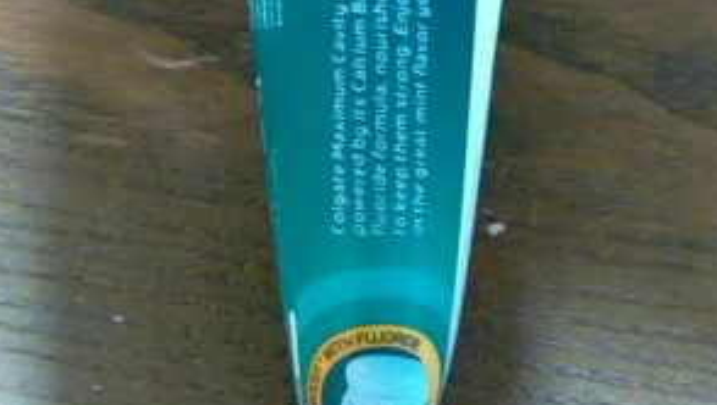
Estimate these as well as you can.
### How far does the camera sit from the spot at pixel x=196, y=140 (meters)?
0.094 meters.

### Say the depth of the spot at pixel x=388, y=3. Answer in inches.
2.9 inches.

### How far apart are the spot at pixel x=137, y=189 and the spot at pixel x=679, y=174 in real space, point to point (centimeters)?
6.5 centimeters.

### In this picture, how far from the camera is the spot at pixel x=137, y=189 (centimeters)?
9.5 centimeters.

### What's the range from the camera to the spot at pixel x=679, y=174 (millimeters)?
95 millimeters.

